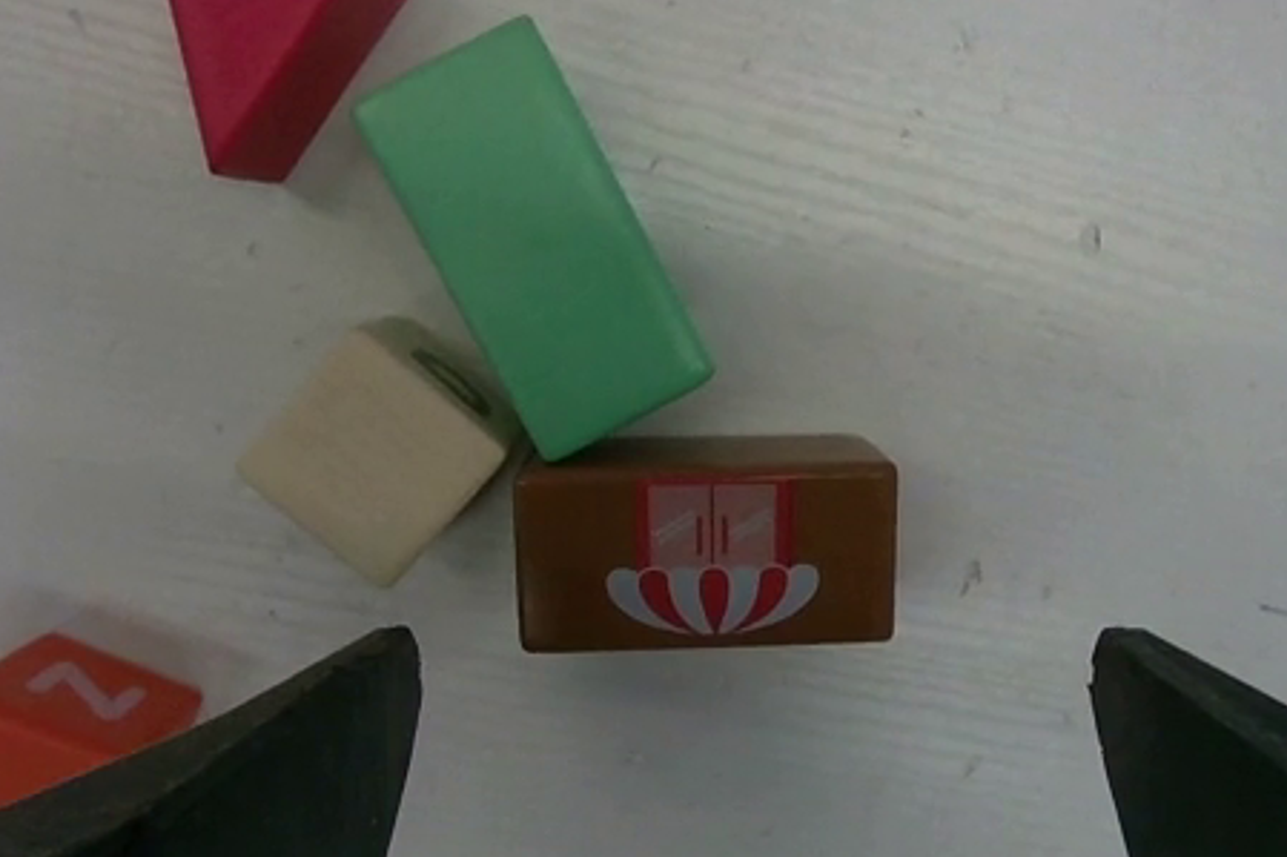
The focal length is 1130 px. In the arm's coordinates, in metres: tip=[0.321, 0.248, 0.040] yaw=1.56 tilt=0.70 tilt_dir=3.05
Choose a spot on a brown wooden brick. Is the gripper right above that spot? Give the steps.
Brown wooden brick: at (657, 543)
Going straight down, the gripper lands at: (753, 581)
Error right in the picture ≈ -0.014 m
Error up in the picture ≈ 0.006 m
Picture right, in the arm's axes = (cos(yaw), sin(yaw)) = (cos(1.56), sin(1.56)) = (0.011, 1.000)
Picture up, in the arm's axes = (-sin(yaw), cos(yaw)) = (-1.000, 0.011)
Move = error right × picture right + error up × picture up = -0.014 × (0.011, 1.000) + 0.006 × (-1.000, 0.011) = (-0.006, -0.014) m
New position = tip + move = (0.321, 0.248) + (-0.006, -0.014) = (0.315, 0.234) m
Length of the move = √((-0.006)² + (-0.014)²) = 0.015 m
Lined up (within 0.02 m)? 0.015 < 0.02, so yes
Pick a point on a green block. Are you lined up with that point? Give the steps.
Green block: at (480, 136)
Going straight down, the gripper lands at: (753, 581)
Error right in the picture ≈ -0.039 m
Error up in the picture ≈ 0.066 m
Picture right, in the arm's axes = (cos(yaw), sin(yaw)) = (cos(1.56), sin(1.56)) = (0.011, 1.000)
Picture up, in the arm's axes = (-sin(yaw), cos(yaw)) = (-1.000, 0.011)
Move = error right × picture right + error up × picture up = -0.039 × (0.011, 1.000) + 0.066 × (-1.000, 0.011) = (-0.066, -0.038) m
New position = tip + move = (0.321, 0.248) + (-0.066, -0.038) = (0.255, 0.210) m
Length of the move = √((-0.066)² + (-0.038)²) = 0.076 m
Lined up (within 0.02 m)? 0.076 ≥ 0.02, so no
